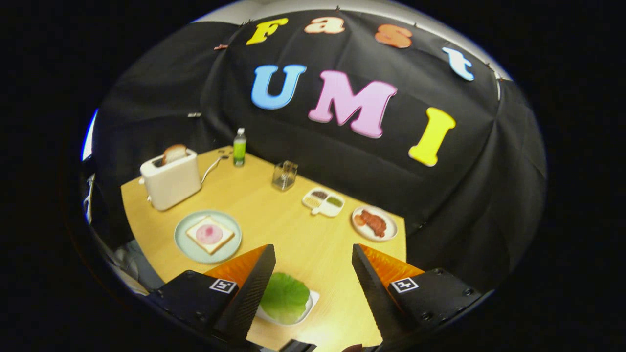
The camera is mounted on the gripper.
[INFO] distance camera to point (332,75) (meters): 0.576
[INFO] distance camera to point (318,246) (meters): 0.431
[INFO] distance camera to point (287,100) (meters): 0.702
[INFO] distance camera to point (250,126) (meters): 0.849
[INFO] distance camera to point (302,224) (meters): 0.506
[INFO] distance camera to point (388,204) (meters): 0.777
